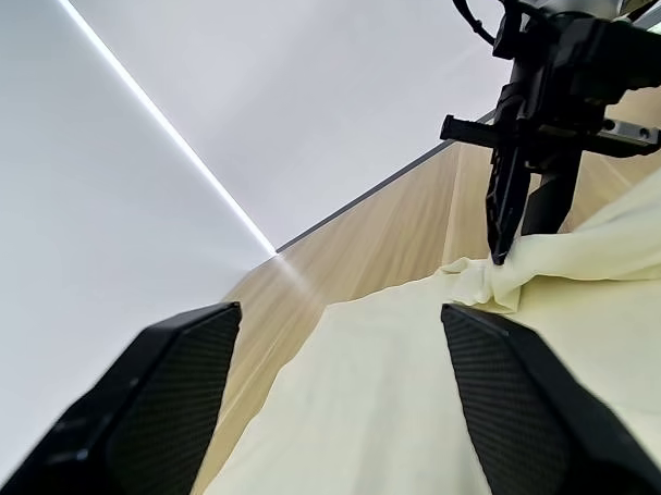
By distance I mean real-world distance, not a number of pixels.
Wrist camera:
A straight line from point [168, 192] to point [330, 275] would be 21 in long.
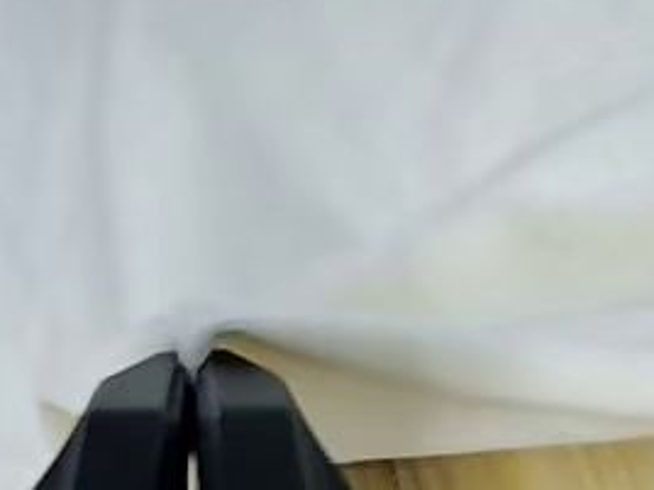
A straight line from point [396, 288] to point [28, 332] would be 5 in long.
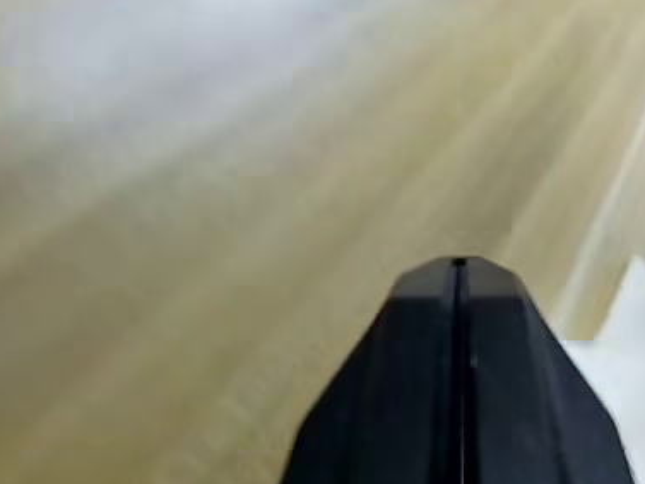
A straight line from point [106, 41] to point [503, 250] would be 5 in long.
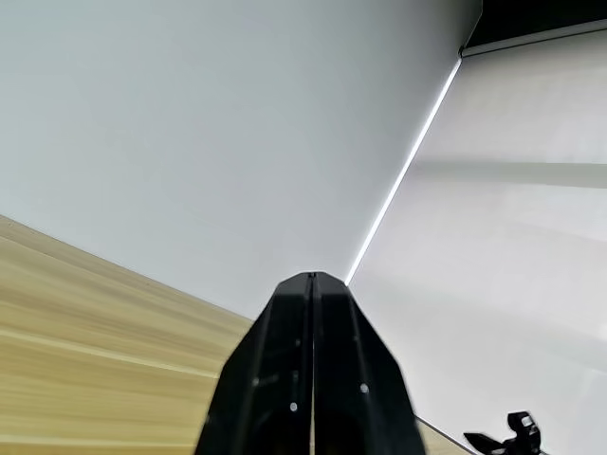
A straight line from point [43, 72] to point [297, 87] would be 20 in long.
